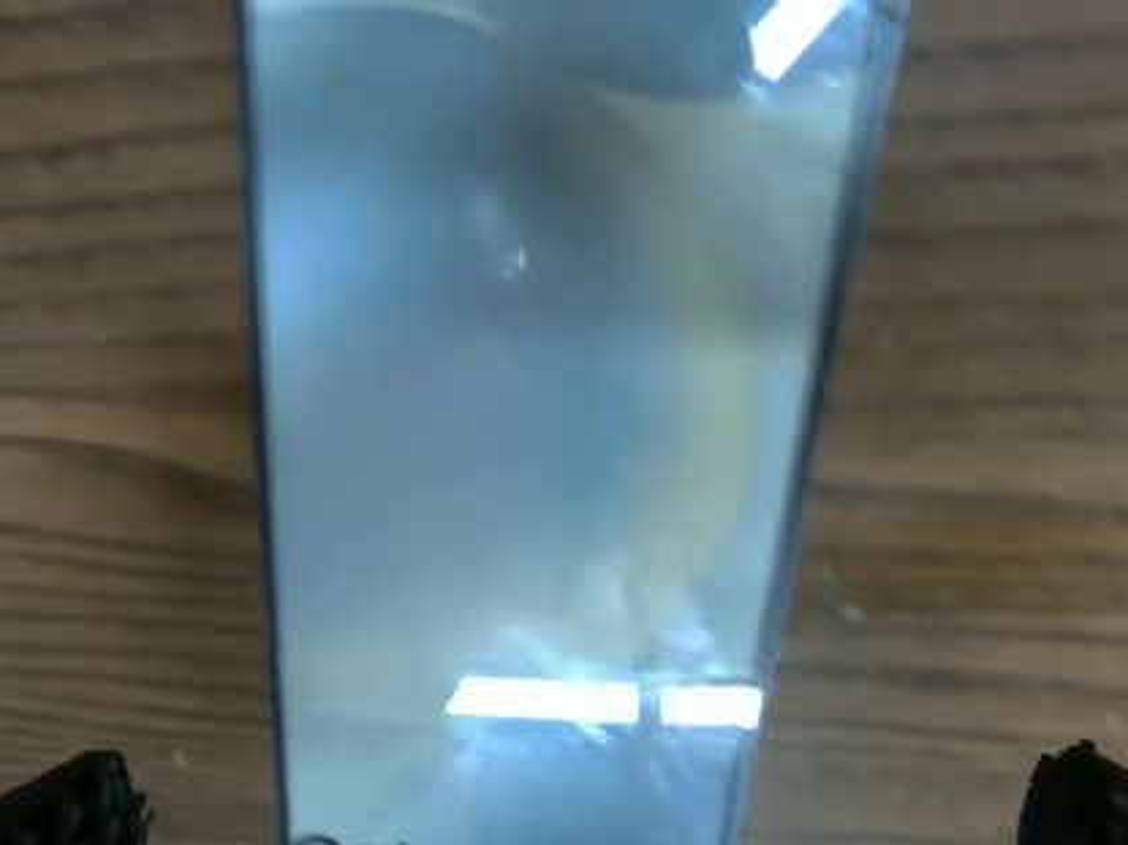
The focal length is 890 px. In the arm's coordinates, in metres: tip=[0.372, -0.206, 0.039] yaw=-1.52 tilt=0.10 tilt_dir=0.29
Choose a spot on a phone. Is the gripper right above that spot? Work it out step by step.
Phone: at (539, 465)
Spot straight below the gripper: (564, 637)
Offset right in the picture ≈ -0.004 m
Offset up in the picture ≈ 0.026 m
Picture right, in the arm's axes = (cos(yaw), sin(yaw)) = (cos(-1.52), sin(-1.52)) = (0.051, -0.999)
Picture up, in the arm's axes = (-sin(yaw), cos(yaw)) = (0.999, 0.051)
Move = offset right × picture right + offset up × picture up = -0.004 × (0.051, -0.999) + 0.026 × (0.999, 0.051) = (0.026, 0.005) m
Goal = tip + move = (0.372, -0.206) + (0.026, 0.005) = (0.398, -0.201) m
Length of the move = √(0.026² + 0.005²) = 0.026 m
Lined up (within 0.02 m)? 0.026 ≥ 0.02, so no
